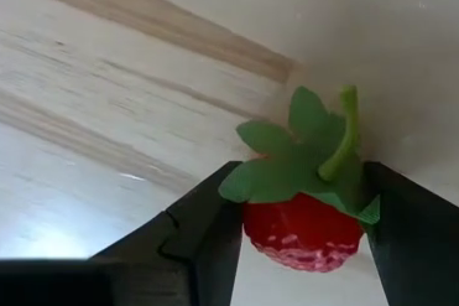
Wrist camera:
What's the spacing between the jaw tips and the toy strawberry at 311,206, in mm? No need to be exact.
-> 16 millimeters
